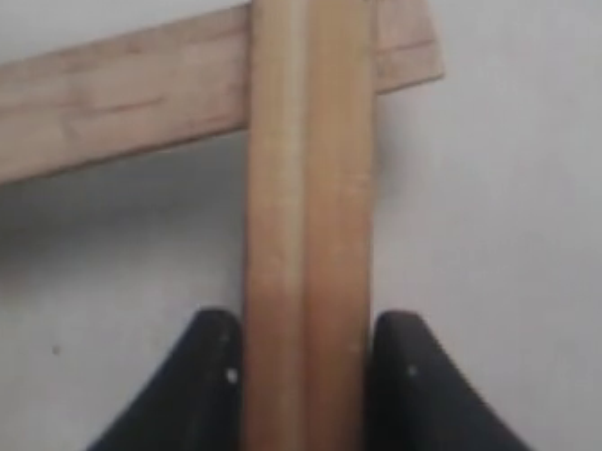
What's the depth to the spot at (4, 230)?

Around 160 mm.

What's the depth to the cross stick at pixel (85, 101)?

Around 118 mm.

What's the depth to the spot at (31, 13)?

Around 157 mm.

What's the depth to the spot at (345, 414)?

Around 90 mm.

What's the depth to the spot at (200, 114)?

Around 117 mm.

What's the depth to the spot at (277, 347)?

Around 108 mm.

